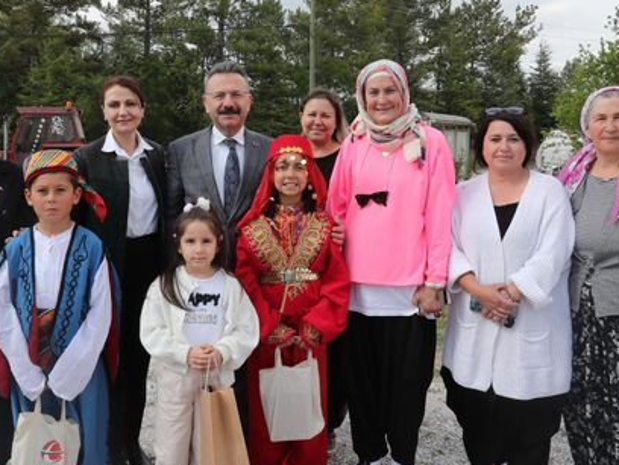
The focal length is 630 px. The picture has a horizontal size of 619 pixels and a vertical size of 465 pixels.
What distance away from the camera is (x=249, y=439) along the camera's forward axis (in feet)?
9.90

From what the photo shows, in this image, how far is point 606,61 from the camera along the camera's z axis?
17707mm

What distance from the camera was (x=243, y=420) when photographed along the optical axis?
2.95m

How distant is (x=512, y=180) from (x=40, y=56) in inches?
1180

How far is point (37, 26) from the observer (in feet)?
96.7

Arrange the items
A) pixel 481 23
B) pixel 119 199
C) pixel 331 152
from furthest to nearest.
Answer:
pixel 481 23, pixel 331 152, pixel 119 199

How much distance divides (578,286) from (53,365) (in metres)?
2.32

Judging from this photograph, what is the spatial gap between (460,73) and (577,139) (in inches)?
703

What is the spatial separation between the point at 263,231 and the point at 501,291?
1.10m

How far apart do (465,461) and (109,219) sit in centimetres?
239

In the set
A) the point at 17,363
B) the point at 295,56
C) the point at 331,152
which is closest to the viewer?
the point at 17,363

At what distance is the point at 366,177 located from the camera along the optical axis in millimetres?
3025

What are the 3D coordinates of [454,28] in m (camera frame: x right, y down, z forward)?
(7.73, -10.93, 34.70)

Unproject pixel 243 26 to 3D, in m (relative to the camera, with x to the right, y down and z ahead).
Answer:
(-3.18, -9.83, 30.39)

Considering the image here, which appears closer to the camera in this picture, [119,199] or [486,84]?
[119,199]

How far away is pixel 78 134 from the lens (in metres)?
13.2

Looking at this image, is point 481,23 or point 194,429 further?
point 481,23

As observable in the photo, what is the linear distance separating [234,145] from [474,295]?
4.60 feet

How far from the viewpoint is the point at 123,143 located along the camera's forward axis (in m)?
3.11

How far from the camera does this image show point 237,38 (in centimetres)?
2911

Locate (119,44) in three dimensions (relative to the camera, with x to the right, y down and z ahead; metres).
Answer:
(-9.18, -9.02, 30.20)

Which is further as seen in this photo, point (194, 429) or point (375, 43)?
point (375, 43)

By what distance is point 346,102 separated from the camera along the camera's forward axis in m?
30.3
